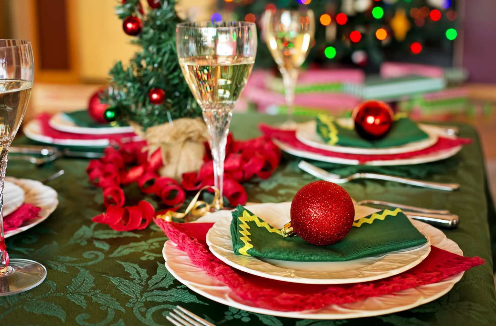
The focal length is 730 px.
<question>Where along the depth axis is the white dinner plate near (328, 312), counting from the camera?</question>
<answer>I'd say 62 cm.</answer>
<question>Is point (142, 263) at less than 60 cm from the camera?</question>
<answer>nope</answer>
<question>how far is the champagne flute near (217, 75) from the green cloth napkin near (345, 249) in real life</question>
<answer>About 25 cm.</answer>
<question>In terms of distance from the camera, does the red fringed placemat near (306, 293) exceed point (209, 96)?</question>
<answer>nope</answer>
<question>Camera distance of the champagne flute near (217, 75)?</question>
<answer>Estimated at 82 cm.</answer>
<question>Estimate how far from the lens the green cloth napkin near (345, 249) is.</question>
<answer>Around 70 cm.</answer>
